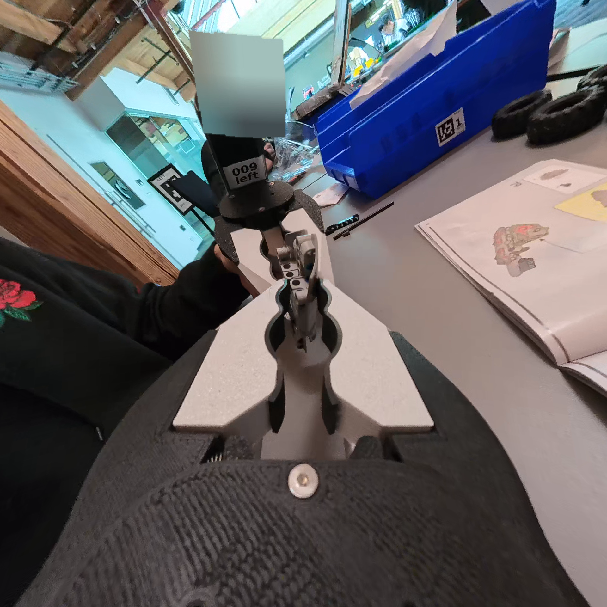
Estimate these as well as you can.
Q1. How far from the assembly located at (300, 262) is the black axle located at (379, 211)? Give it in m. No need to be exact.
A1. ~0.27 m

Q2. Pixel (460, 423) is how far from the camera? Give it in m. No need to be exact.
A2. The camera is 0.06 m from pixel (460, 423).

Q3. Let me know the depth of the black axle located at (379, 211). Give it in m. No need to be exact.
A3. Estimated at 0.36 m.

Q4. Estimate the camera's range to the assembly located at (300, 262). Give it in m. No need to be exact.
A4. It's about 0.14 m away.

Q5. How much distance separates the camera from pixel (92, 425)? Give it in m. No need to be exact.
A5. The depth is 0.23 m.

